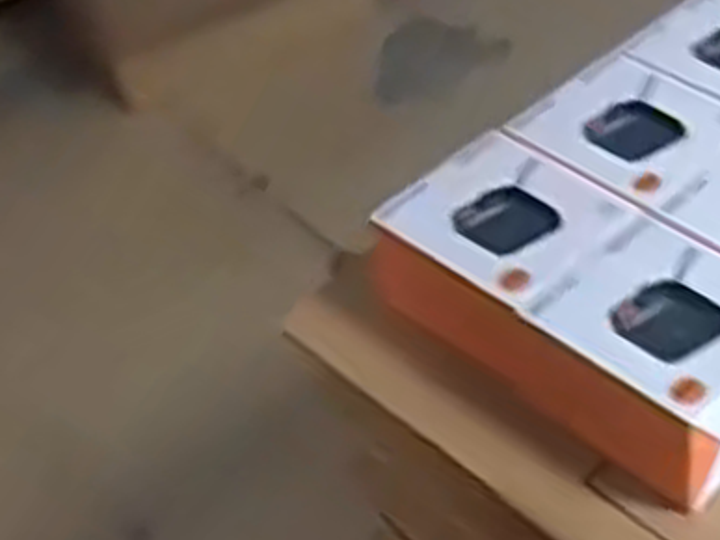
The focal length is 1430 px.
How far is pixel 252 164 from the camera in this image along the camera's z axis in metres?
2.259

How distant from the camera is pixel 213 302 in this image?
7.633 ft

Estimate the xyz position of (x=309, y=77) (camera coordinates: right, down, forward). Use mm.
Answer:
(-79, -308, 2305)

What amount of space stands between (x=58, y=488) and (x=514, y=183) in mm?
1661

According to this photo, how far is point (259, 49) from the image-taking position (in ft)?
7.474

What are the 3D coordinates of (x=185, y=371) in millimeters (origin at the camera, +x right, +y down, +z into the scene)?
(-268, 155, 2330)

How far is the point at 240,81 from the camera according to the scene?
7.475 ft

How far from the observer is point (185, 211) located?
2.317 m

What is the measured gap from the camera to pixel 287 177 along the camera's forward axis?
7.556 ft

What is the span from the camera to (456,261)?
28.47 inches

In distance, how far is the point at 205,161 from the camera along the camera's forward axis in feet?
7.559

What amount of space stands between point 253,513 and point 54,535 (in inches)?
26.52

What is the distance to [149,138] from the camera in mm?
2304

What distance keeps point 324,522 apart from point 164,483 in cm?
22.9

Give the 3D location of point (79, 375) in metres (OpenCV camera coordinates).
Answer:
(-0.427, 0.158, 2.323)
